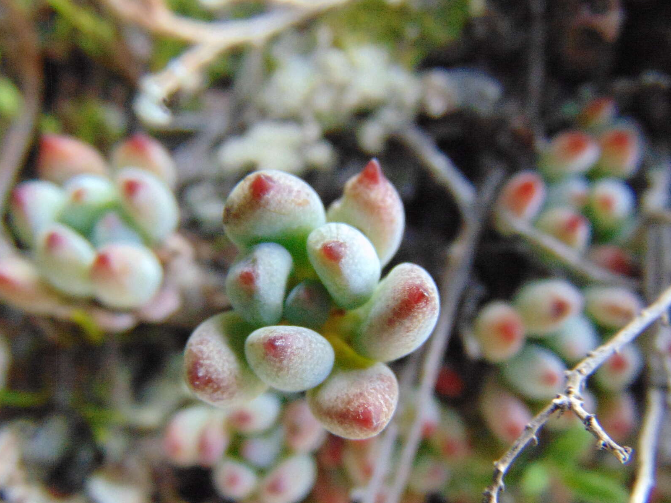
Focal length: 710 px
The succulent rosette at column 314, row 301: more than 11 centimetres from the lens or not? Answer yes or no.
no
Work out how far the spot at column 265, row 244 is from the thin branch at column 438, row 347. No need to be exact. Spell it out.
three centimetres
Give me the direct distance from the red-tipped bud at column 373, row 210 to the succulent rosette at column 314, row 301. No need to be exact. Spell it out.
one centimetre
